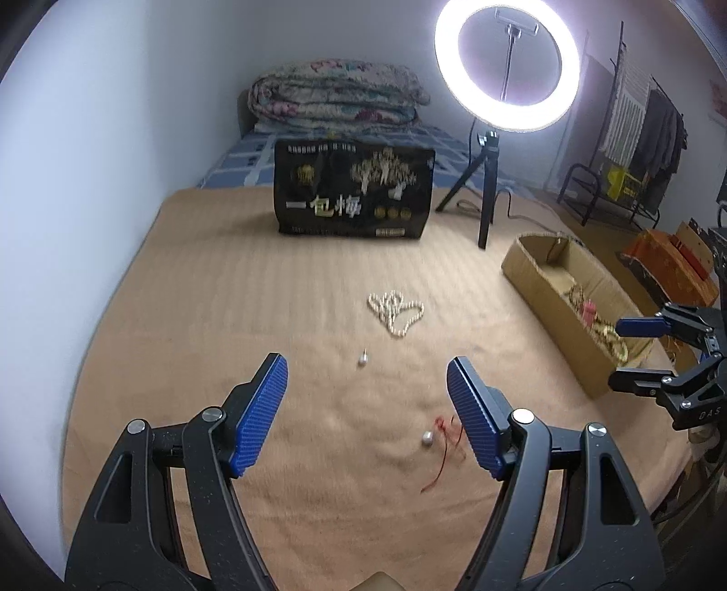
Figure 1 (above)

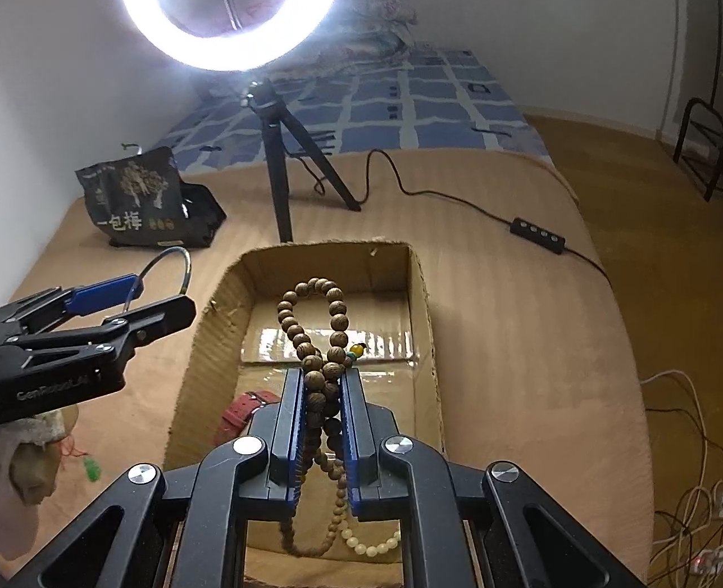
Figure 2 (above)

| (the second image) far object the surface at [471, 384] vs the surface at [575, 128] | surface at [575, 128] |
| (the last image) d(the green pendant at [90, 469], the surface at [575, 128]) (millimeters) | 1915 |
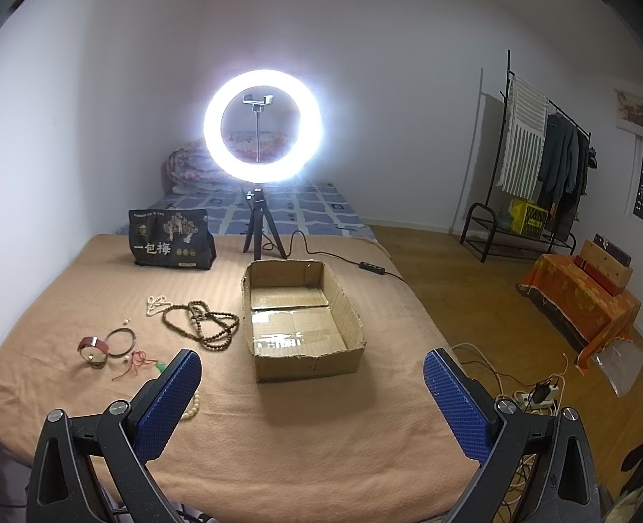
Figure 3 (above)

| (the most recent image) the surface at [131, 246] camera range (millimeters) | 563 |
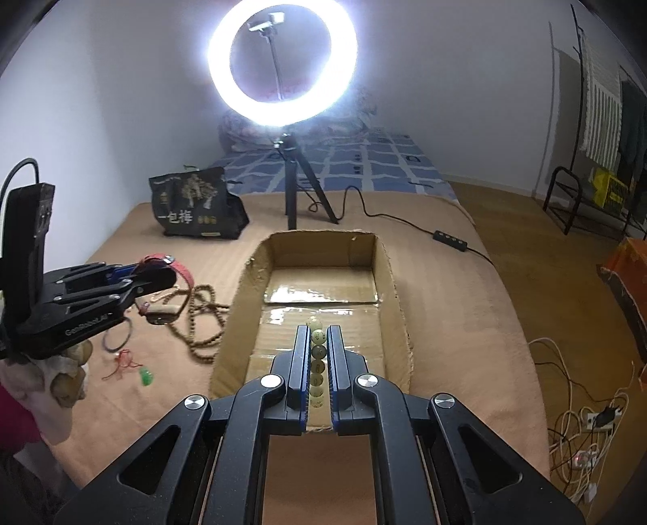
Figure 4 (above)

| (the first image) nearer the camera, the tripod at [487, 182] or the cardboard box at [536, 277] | cardboard box |
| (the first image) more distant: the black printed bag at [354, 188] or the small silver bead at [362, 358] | black printed bag |
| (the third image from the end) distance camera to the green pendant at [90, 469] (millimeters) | 231 |
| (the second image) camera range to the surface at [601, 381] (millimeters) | 252 |
